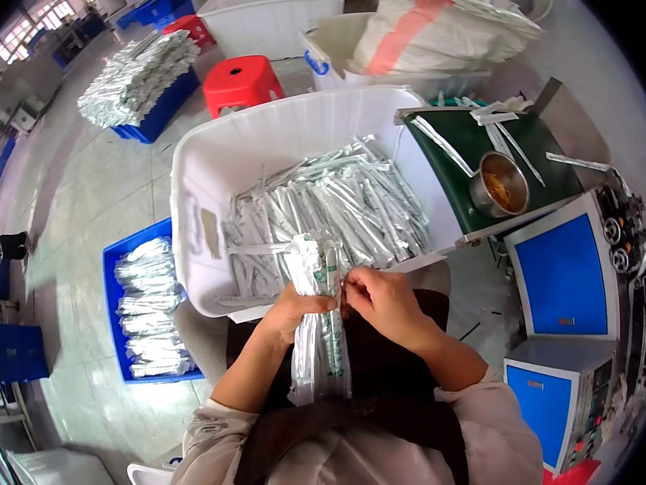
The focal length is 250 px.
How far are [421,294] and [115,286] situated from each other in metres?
1.013

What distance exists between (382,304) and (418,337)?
61mm

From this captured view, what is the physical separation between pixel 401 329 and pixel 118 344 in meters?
0.925

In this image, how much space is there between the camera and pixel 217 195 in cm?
75.4

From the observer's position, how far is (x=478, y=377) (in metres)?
0.256

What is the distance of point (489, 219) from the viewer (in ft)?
1.443

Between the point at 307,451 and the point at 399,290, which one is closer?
the point at 307,451

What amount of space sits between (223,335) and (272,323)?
222 mm

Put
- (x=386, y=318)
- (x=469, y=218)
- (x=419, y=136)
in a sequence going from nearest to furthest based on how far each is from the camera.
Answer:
(x=386, y=318)
(x=469, y=218)
(x=419, y=136)

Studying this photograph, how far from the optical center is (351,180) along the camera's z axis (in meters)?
0.736

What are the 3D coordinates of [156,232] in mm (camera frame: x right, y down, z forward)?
(-587, -44, 736)

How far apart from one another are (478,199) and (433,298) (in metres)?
0.228

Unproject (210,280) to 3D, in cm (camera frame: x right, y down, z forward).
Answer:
(-28.5, 9.3, 58.1)

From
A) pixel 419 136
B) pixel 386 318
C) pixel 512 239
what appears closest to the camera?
pixel 386 318

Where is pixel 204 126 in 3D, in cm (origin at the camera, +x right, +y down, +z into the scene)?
(-29.8, -30.6, 53.7)

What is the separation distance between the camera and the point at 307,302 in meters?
0.273

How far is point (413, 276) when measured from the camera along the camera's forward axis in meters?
0.484

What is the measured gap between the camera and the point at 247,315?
1.486 feet

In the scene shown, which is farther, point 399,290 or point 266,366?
point 266,366

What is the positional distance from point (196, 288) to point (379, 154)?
2.618 ft

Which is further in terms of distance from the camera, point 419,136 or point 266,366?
point 419,136

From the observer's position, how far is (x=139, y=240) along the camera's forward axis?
2.410 ft

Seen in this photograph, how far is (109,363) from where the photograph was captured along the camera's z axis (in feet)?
2.516
